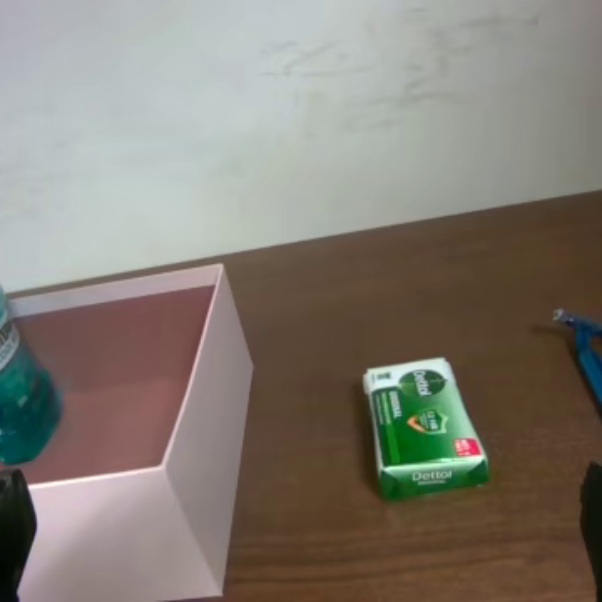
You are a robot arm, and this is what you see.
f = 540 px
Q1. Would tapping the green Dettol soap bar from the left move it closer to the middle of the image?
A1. no

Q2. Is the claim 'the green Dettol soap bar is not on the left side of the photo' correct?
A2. yes

